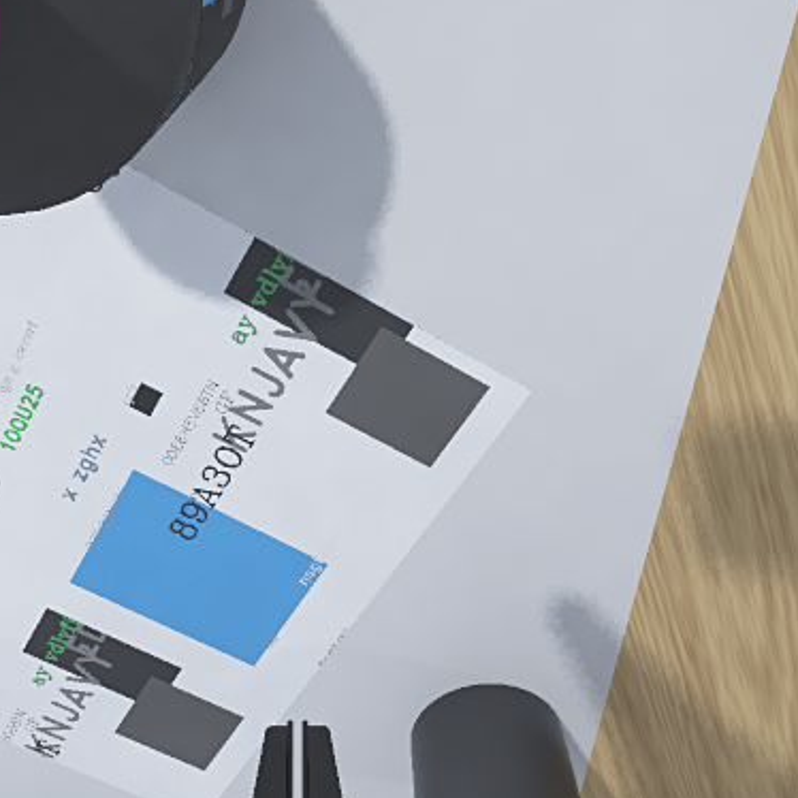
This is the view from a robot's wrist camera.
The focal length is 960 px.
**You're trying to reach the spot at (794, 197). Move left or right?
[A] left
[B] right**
[B]

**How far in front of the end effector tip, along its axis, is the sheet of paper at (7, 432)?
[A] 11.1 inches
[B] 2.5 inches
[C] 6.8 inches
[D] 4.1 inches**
[C]

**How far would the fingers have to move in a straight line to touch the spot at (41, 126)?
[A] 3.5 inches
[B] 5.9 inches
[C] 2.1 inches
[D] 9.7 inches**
[A]

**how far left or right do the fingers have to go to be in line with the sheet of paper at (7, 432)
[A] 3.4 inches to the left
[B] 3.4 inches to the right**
[A]

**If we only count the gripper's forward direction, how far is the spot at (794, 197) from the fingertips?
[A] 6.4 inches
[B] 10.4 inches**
[A]

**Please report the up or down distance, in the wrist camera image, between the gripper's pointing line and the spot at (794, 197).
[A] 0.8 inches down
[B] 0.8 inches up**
[B]

